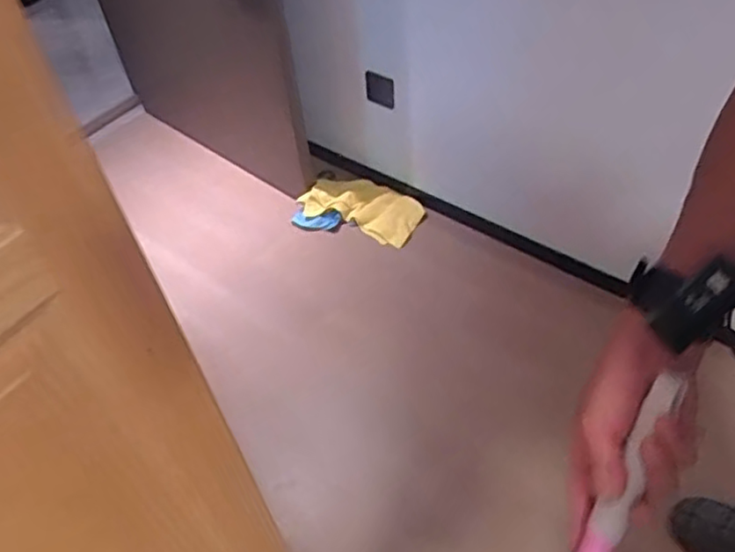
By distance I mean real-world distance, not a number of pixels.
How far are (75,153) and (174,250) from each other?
148.9 centimetres

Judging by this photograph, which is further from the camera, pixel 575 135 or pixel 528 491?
pixel 575 135

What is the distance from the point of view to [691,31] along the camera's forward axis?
1.81 metres

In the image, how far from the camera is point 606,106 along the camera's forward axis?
1886mm

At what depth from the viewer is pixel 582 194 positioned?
1.98 m

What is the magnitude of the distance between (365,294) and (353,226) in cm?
25.7

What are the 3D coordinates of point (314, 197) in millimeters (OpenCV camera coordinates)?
(-159, -235, 1950)

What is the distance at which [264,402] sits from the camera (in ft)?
5.11

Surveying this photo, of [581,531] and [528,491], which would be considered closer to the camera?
[581,531]

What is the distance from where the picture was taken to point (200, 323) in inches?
67.81

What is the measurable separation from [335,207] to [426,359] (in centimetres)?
58.1

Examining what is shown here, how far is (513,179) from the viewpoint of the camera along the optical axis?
1.92m

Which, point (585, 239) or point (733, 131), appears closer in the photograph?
point (733, 131)

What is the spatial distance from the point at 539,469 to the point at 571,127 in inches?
39.72

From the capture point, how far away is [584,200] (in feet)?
6.52

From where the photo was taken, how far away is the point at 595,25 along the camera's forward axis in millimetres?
1750

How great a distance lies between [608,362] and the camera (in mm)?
492

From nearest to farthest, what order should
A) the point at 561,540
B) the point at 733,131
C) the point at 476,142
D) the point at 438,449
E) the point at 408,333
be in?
1. the point at 733,131
2. the point at 561,540
3. the point at 438,449
4. the point at 408,333
5. the point at 476,142

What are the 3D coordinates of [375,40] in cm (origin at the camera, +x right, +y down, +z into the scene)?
(1.9, -53.7, 148.9)

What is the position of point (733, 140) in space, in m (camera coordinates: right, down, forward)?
(0.266, -0.099, 0.474)

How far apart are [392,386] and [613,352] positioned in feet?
3.68

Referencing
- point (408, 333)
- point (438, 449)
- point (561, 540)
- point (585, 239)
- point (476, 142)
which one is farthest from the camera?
point (585, 239)

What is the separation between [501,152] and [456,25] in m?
0.43
